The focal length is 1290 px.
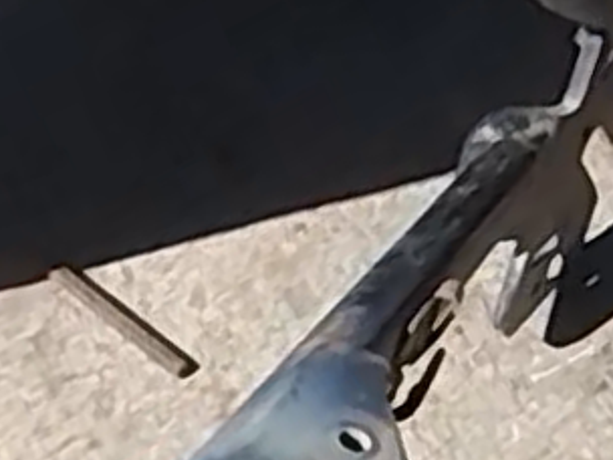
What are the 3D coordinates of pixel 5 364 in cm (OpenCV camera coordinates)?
(-10.3, 4.6, 43.9)

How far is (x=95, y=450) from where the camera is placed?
1.369 feet

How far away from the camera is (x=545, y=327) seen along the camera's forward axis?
17.23 inches

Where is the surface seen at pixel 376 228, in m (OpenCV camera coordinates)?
(0.025, 0.000, 0.466)

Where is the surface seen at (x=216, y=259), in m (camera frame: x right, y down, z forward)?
(-0.032, 0.010, 0.461)

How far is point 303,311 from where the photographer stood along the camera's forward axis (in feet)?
1.46

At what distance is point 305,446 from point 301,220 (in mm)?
254

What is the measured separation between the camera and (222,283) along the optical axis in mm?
455

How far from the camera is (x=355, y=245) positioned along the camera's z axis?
463 mm

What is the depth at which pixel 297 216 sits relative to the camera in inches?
18.43

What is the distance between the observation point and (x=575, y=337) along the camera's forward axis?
1.433 ft

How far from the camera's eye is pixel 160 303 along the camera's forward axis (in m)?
0.45

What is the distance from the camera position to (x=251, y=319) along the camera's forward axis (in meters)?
0.45
